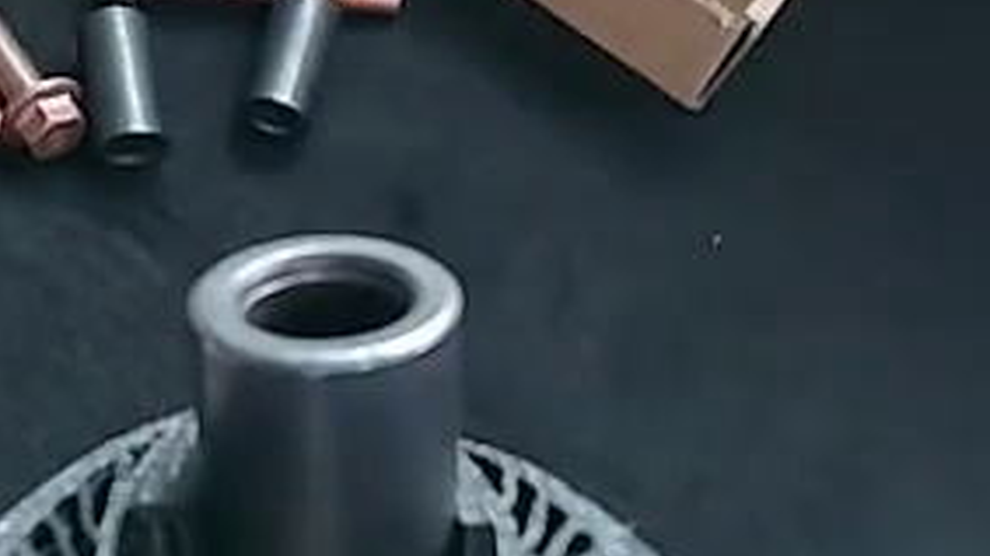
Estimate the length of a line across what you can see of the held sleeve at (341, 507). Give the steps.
Actual span ≈ 2.1 cm
Endpoints: (180, 507), (456, 507)
Span in pixels = 456 - 180 = 276 px
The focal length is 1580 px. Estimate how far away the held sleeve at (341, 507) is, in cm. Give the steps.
Distance = focal length * actual span / span in pixels = 1580 * 2.1 / 276 = 12.0 cm
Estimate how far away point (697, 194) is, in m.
0.418
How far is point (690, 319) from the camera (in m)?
0.399
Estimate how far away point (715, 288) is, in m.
0.405
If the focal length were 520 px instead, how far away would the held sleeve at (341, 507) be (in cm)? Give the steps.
Distance = focal length * actual span / span in pixels = 520 * 2.1 / 276 = 4.0 cm
